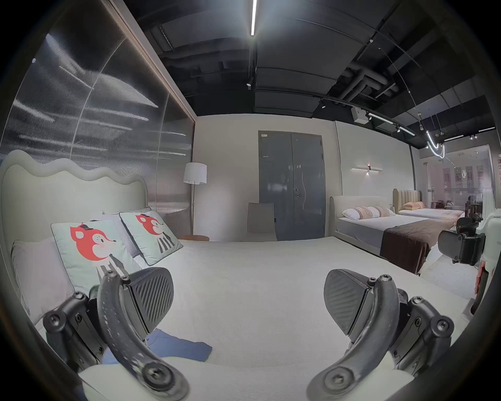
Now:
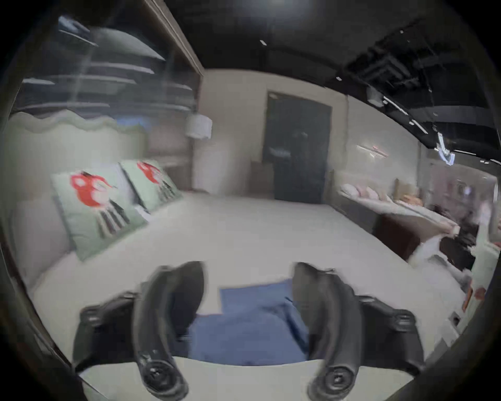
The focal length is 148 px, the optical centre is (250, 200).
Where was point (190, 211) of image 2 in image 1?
[192, 262]
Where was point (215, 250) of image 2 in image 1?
[218, 304]
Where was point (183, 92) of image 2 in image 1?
[178, 139]
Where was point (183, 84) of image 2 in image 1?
[178, 131]
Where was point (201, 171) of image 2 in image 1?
[201, 216]
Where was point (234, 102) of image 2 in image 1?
[228, 145]
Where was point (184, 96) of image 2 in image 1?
[180, 143]
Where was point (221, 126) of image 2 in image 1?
[217, 170]
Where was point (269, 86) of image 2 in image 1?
[259, 127]
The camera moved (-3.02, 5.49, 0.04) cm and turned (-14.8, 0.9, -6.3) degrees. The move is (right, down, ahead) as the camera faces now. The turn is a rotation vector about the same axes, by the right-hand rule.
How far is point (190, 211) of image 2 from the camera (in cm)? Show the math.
Match in image 1: (192, 262)
Lens distortion: too large to triangulate
Estimated depth: about 92.4 cm
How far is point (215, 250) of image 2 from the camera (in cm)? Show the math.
Match in image 1: (218, 304)
Lens distortion: too large to triangulate
Estimated depth: about 56.1 cm
